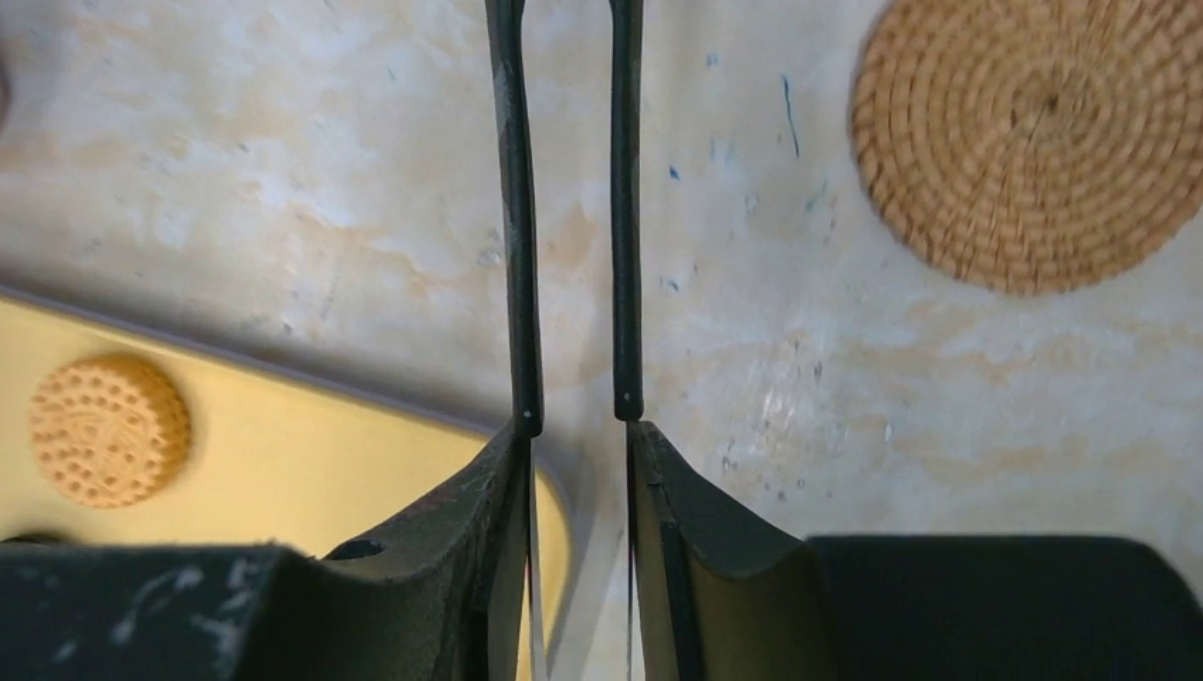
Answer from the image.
[INFO] the plain round tan cookie @ (111,433) grip opening: 48 millimeters
[INFO] depth of the plain round tan cookie @ (111,433): 192 millimeters
